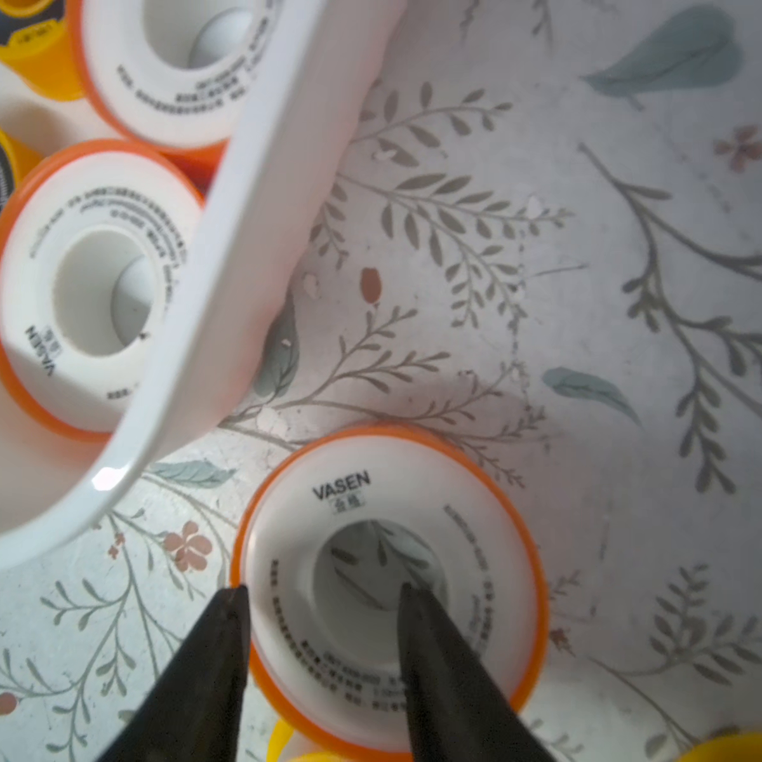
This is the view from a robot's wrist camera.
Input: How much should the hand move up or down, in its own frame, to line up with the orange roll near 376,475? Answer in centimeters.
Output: Shift 2.5 cm up.
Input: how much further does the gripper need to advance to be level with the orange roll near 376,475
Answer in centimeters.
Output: 1.4 cm along the approach axis.
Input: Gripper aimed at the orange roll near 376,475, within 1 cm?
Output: no
